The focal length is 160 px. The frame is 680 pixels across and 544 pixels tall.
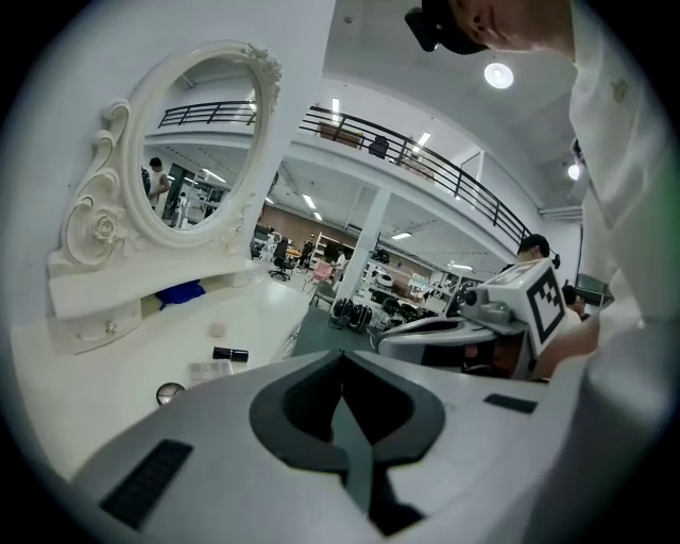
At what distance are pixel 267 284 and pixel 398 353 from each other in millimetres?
798

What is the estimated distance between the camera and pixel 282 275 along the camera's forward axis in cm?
469.2

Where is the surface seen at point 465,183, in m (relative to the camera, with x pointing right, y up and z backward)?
(2.881, 2.021, -2.822)

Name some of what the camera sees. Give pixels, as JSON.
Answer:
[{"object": "compact", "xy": [168, 393]}]

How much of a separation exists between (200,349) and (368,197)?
3.919 metres

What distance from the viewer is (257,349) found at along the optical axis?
13.56 inches

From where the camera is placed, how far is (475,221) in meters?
2.637

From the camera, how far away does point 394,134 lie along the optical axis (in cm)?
264.1

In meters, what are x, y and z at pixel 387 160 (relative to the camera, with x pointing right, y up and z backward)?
(0.881, 2.037, -2.540)

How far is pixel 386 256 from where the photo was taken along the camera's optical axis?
9.398ft

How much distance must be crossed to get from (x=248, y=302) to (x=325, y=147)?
3.072 metres

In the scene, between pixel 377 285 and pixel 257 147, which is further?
pixel 377 285

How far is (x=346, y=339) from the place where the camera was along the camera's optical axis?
2163 mm

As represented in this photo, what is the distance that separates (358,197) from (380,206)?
1240mm

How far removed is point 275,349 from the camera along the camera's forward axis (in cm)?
37.4

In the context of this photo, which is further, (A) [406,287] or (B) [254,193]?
(A) [406,287]

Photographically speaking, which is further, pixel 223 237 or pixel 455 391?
pixel 223 237

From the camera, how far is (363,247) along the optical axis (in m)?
2.739
